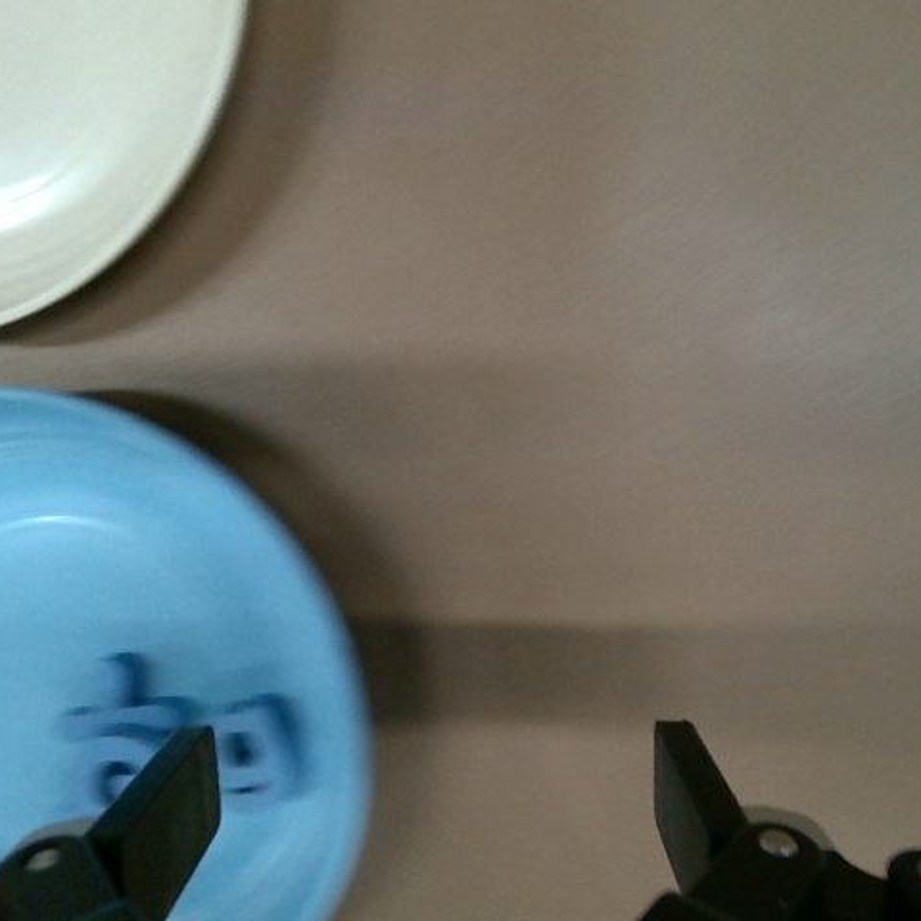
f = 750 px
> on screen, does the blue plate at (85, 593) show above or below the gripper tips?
Above.
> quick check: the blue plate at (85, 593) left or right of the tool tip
Left.
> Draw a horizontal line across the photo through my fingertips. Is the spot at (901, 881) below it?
Yes.
